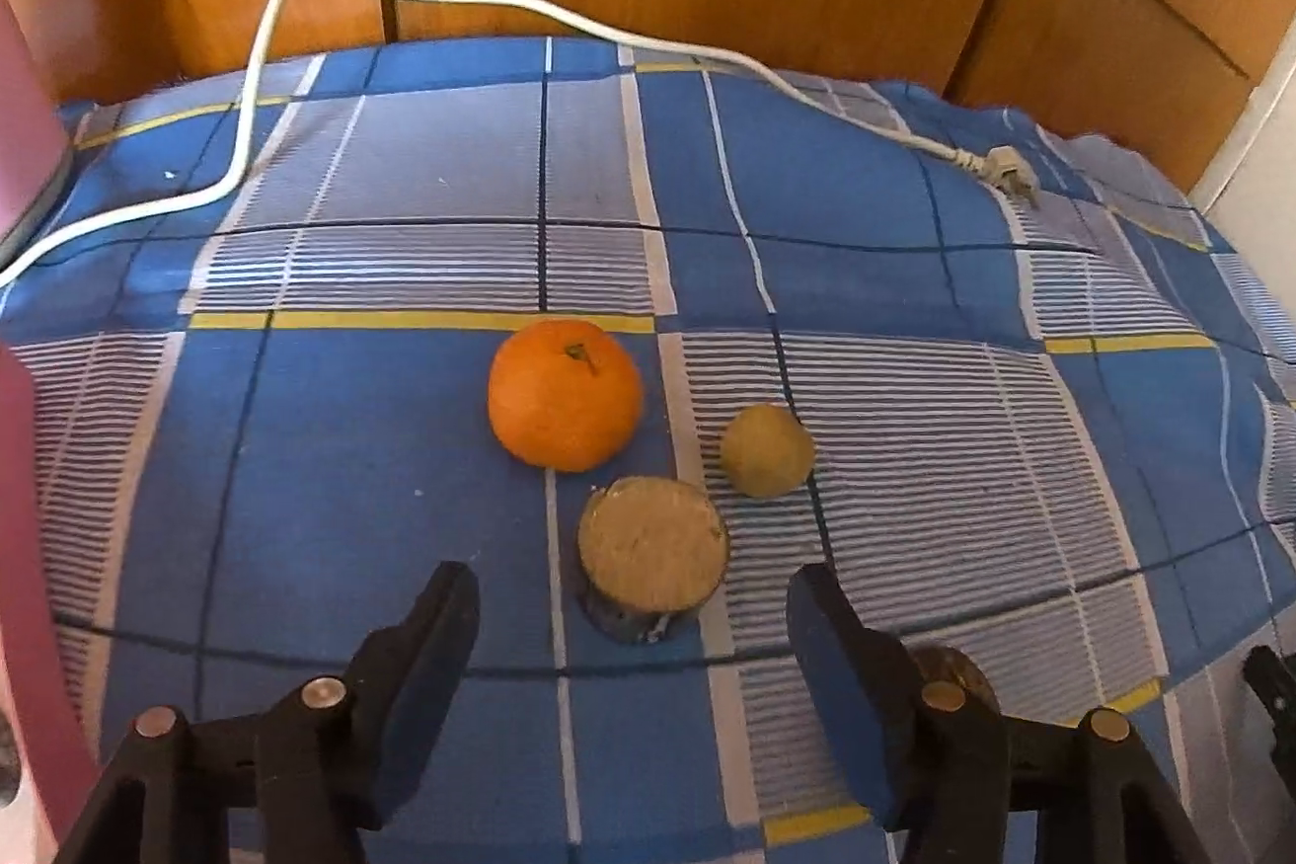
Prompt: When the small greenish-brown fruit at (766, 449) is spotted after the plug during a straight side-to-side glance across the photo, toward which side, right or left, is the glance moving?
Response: Left

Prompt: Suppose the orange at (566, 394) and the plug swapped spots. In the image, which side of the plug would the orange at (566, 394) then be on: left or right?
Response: Right

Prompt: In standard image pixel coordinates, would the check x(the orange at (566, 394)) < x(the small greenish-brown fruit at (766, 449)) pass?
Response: Yes

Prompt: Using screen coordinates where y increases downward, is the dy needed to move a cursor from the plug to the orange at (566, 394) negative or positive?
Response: Positive

